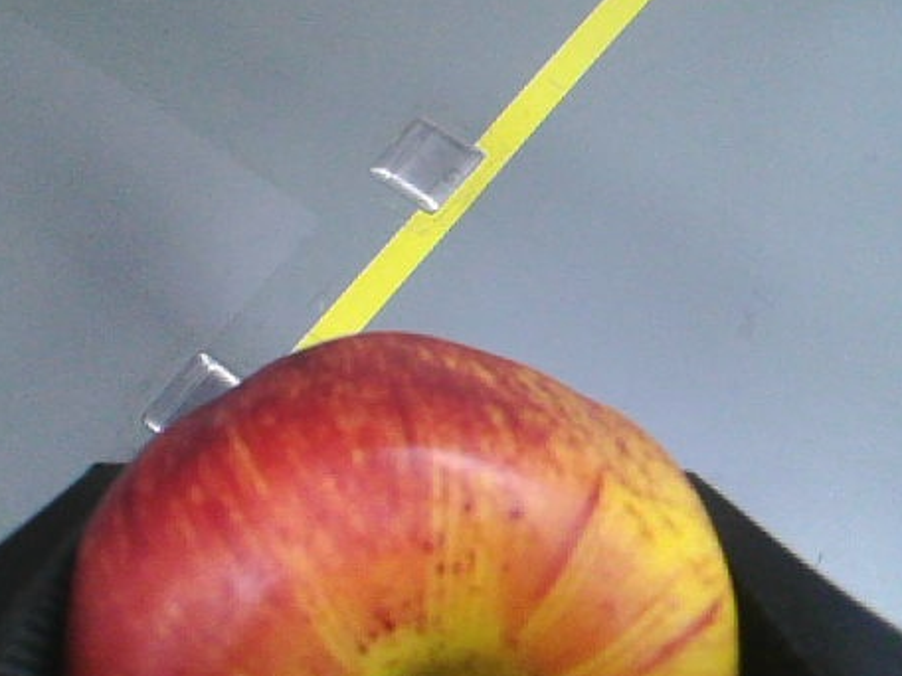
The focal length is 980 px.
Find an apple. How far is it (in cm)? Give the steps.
Location: (404, 572)
Edge pixels: (76, 567), (724, 567)
Apparent size = 724 - 76 = 648 px
Real size ≈ 6.3 cm
Distance = focal length * real size / apparent size = 980 * 6.3 / 648 = 9.5 cm
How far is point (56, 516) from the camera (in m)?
0.10
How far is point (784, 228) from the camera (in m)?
1.24
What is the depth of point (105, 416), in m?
1.25
